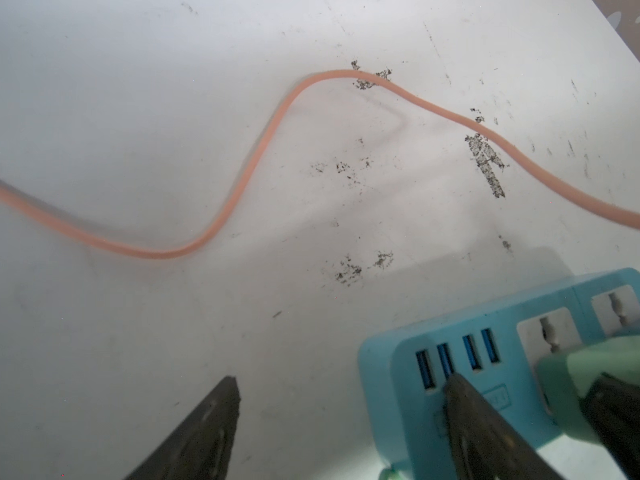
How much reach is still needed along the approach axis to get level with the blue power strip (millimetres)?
about 17mm

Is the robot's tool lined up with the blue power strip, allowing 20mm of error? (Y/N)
N

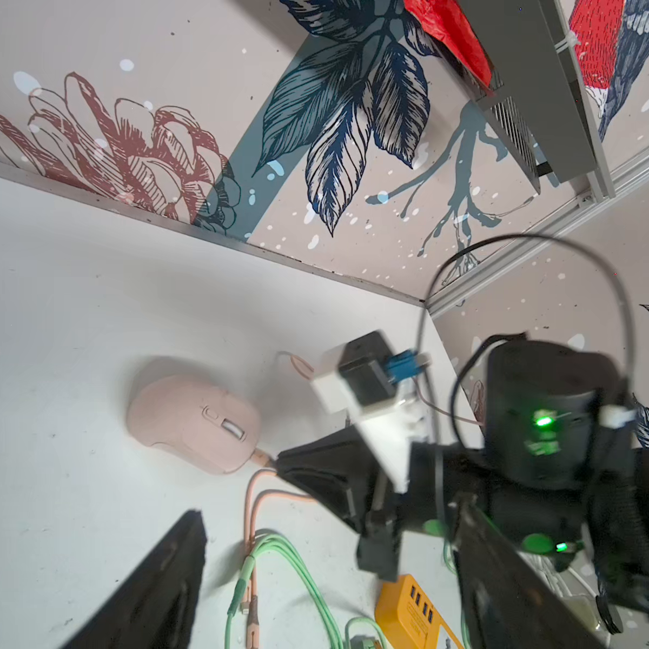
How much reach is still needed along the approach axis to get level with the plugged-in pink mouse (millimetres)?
about 150mm

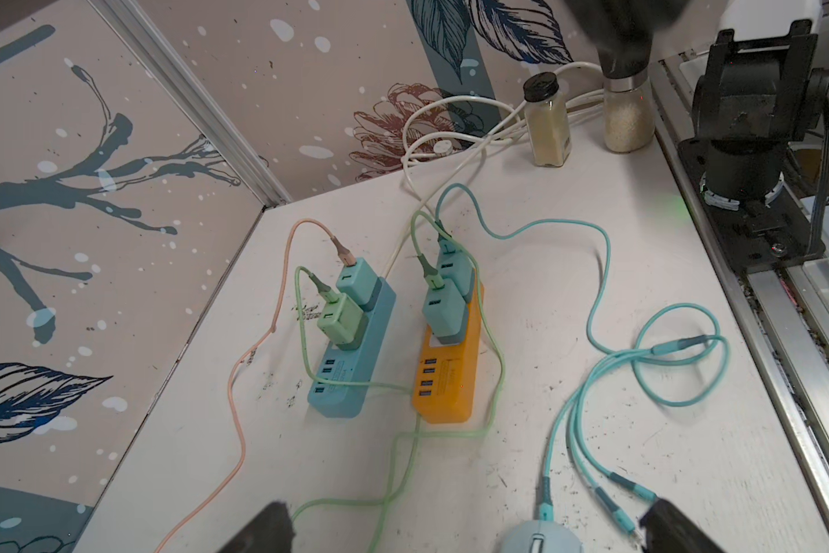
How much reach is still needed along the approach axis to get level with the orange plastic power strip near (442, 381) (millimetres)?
about 228mm

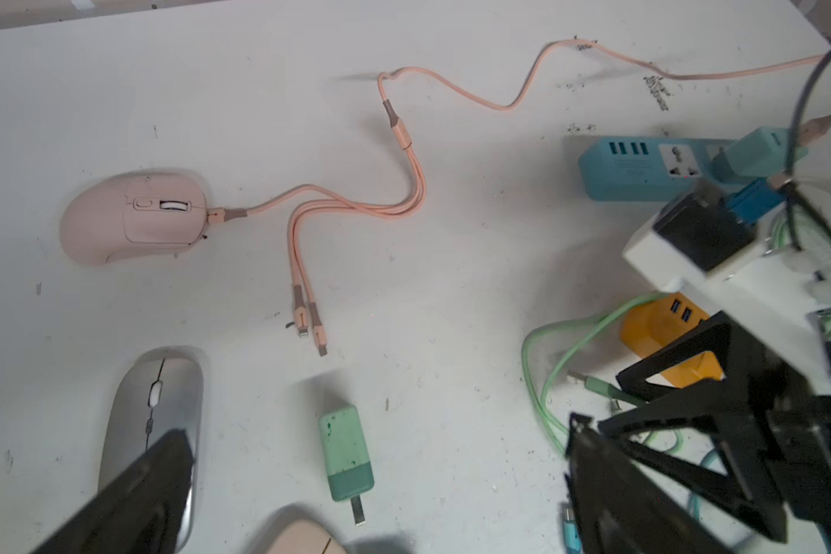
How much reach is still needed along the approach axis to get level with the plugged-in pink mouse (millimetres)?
about 201mm

